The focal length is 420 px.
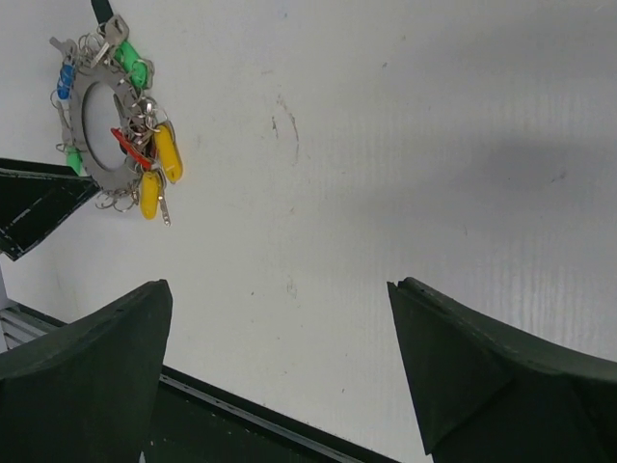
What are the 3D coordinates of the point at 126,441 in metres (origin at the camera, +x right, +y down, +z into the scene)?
(-0.047, 0.054, 0.104)

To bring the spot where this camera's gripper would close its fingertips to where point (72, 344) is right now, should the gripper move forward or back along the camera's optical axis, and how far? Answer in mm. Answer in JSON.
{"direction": "back", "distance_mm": 65}

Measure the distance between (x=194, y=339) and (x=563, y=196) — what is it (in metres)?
0.323

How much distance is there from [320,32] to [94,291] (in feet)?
1.323

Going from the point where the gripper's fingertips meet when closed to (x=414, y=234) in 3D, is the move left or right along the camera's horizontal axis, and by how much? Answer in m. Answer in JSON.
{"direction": "right", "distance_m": 0.073}

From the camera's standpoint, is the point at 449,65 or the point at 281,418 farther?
the point at 281,418

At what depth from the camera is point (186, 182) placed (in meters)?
0.355

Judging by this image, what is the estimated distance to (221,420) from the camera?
0.398 metres

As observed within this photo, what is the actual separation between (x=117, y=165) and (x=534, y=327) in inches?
15.02

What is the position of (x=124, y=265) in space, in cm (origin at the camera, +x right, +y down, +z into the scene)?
(-19.9, 3.7, 43.8)

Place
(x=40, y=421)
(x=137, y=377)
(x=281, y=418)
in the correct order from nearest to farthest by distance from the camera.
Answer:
1. (x=40, y=421)
2. (x=137, y=377)
3. (x=281, y=418)

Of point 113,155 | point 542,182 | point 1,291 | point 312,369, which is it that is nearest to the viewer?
point 542,182

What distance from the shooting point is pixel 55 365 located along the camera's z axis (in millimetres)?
73

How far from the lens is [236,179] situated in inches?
12.68

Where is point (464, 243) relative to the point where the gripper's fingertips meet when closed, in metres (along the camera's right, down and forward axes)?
(0.097, -0.012, 0.089)

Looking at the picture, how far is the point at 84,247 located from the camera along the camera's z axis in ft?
1.577

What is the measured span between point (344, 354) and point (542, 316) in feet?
0.428

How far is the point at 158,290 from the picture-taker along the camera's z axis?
0.133 metres

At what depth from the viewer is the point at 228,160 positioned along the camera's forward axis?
1.057ft

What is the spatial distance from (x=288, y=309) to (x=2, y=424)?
0.266m

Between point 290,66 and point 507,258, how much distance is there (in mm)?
177

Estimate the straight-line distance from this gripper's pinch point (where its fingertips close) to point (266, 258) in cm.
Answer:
17.5

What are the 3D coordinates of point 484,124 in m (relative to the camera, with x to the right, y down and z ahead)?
(0.090, -0.055, 0.220)

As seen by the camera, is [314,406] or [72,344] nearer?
[72,344]

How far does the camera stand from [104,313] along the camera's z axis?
0.341 ft

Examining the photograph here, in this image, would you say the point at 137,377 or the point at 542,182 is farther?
the point at 542,182

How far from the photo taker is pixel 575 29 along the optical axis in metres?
0.192
